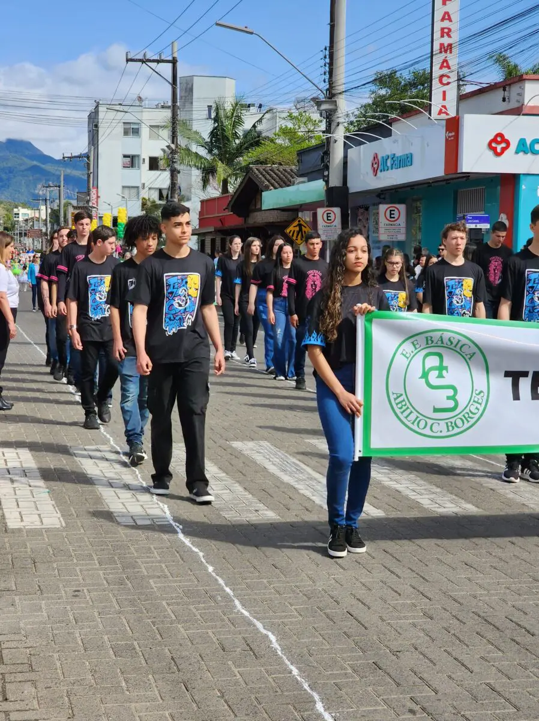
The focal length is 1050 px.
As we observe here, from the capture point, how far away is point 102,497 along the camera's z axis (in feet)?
24.7

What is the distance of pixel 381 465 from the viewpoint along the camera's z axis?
909cm

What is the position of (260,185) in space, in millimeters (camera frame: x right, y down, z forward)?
(-375, -7044, 42156)

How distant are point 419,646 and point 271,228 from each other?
129 feet

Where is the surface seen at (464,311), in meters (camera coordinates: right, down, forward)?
(1.66, -0.42, 8.91)

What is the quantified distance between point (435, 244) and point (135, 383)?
19.5m

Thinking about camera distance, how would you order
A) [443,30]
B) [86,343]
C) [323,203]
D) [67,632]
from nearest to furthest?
[67,632], [86,343], [443,30], [323,203]

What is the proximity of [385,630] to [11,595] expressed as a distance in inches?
73.8

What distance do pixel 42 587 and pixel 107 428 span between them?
541 centimetres

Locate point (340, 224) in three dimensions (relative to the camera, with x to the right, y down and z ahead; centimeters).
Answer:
(165, -315, 2428)

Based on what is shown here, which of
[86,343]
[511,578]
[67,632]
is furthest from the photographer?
[86,343]

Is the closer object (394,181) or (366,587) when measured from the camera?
(366,587)

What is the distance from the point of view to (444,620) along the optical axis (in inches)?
196

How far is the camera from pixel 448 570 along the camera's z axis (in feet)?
19.1

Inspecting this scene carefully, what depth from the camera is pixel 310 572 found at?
574cm

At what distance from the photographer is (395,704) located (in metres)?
3.99

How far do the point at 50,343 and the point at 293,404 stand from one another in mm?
4541

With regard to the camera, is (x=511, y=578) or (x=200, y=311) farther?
(x=200, y=311)

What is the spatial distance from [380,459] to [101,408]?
3.20 metres

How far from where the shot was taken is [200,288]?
24.2 ft

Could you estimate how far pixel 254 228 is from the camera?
150 ft

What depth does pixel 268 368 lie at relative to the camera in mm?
16422

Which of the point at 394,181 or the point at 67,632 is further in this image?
the point at 394,181
